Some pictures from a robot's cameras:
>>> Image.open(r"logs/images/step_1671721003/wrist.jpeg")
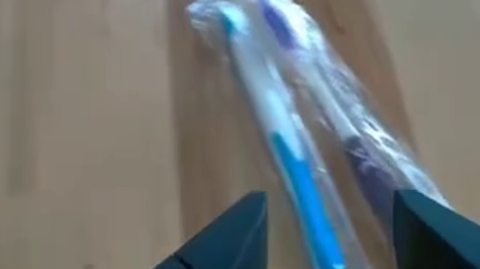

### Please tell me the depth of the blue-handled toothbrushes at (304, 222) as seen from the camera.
Roughly 16.7 cm.

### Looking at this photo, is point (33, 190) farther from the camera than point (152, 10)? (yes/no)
No.

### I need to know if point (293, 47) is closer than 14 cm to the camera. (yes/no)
No.

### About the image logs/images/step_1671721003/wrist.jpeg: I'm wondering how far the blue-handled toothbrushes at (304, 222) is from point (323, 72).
Roughly 5.6 cm.

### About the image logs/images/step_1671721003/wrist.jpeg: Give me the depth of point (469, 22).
Roughly 20.6 cm.

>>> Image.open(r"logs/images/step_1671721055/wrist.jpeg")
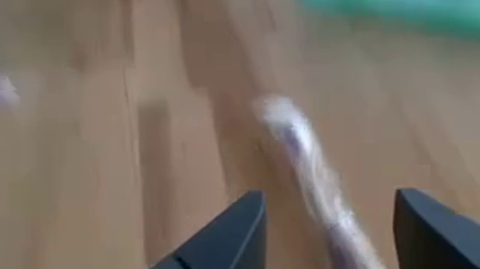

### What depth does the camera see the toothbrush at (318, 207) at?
Roughly 26.2 cm.

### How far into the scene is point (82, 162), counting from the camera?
Roughly 29.5 cm.

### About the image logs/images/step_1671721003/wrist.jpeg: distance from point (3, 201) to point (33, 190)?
Roughly 1.0 cm.

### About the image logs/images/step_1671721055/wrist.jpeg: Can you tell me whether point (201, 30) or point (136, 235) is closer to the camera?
Point (136, 235).

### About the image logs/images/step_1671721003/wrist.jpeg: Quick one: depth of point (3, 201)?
Roughly 17.9 cm.

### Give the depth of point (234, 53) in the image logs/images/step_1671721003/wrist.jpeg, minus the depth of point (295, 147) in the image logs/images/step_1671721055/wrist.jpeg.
-9.7 cm.

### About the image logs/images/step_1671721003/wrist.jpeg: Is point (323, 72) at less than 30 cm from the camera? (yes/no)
Yes.

